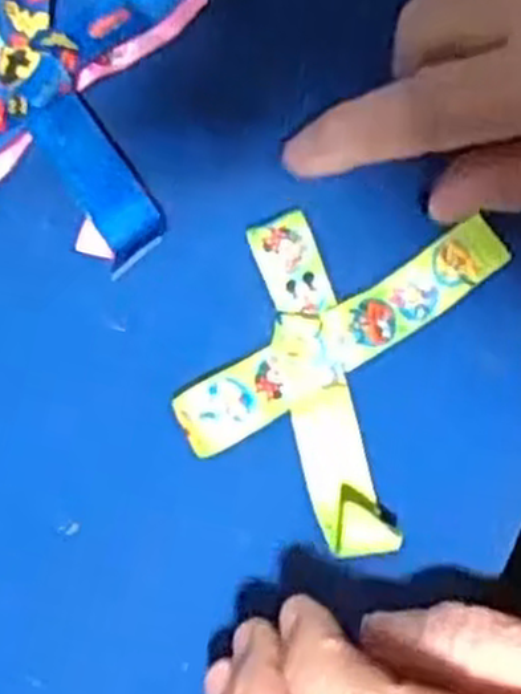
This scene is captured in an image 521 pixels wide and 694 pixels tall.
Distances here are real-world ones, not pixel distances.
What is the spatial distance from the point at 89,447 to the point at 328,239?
10.3 centimetres

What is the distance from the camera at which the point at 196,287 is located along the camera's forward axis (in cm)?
35.5

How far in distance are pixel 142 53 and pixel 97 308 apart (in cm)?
9.1

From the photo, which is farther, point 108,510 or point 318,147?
point 108,510

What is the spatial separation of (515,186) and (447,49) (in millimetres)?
49

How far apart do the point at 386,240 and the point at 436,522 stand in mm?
93

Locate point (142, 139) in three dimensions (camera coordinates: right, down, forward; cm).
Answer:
(-4.1, -7.2, 35.8)

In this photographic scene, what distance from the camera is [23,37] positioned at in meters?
0.347

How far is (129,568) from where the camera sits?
34.9 centimetres

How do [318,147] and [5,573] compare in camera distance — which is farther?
[5,573]

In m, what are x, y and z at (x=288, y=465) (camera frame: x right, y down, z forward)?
(0.010, 0.037, 0.346)

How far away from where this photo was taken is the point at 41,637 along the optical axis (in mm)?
350

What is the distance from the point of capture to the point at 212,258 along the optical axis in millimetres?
354

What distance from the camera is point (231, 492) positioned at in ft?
1.144

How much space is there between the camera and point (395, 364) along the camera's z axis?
1.129ft

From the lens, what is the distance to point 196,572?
34.8 cm

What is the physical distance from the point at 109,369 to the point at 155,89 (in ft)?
0.323

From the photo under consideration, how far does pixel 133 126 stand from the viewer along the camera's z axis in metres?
0.358

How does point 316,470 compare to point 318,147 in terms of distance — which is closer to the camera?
point 318,147

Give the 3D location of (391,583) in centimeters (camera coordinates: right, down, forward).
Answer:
(4.2, 7.3, 34.2)

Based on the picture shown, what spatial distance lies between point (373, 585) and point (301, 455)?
0.151ft
